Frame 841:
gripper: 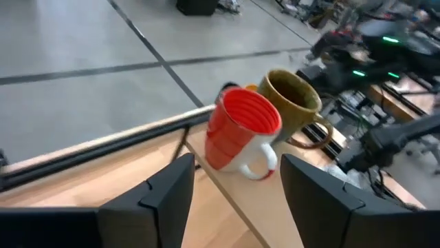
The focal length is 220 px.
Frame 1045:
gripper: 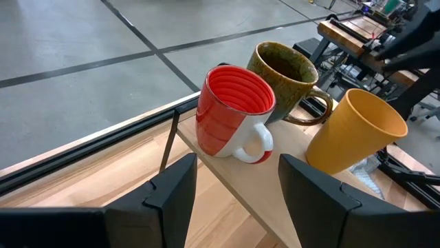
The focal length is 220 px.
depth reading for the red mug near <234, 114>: 9.1 in
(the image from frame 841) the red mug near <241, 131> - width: 3.4 in
